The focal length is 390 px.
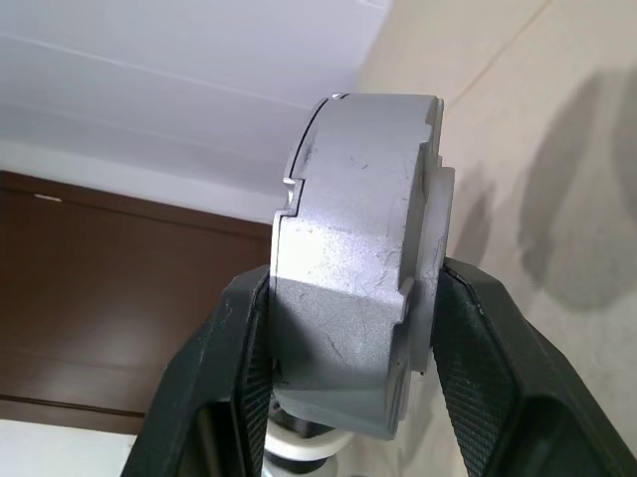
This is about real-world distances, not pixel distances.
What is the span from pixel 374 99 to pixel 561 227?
123 millimetres

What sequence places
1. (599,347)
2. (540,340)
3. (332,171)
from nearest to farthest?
1. (540,340)
2. (332,171)
3. (599,347)

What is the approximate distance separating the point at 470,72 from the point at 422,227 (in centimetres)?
25.7

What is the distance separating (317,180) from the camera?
0.09 m

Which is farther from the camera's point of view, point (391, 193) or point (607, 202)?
point (607, 202)

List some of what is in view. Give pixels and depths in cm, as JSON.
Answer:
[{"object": "housing", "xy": [357, 199], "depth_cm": 8.3}]

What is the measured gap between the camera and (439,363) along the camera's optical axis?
9.3 cm

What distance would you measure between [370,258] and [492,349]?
27mm

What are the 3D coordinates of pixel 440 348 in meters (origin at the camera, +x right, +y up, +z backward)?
(0.030, -0.025, -0.091)

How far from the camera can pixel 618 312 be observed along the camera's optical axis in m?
0.14

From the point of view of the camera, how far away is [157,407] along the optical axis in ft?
0.20

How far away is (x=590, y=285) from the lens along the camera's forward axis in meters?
0.15

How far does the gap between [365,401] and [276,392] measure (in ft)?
0.07

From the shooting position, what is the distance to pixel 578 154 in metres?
0.17

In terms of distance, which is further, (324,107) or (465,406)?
(324,107)

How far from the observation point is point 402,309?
0.08m

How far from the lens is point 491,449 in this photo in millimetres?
65

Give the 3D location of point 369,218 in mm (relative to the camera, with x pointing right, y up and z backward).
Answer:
(12, 4, -81)
